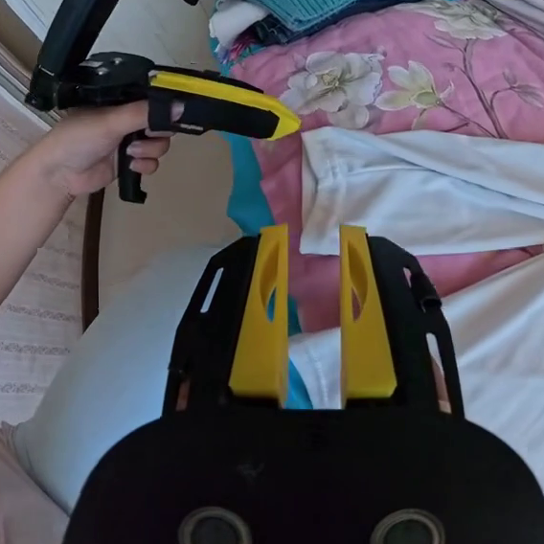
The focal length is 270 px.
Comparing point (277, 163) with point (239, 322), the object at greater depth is point (277, 163).
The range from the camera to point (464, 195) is 220 millimeters.
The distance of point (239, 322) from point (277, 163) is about 288 millimeters.
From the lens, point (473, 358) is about 191 millimeters away.
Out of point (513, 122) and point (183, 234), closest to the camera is point (513, 122).
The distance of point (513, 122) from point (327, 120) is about 245 millimeters.
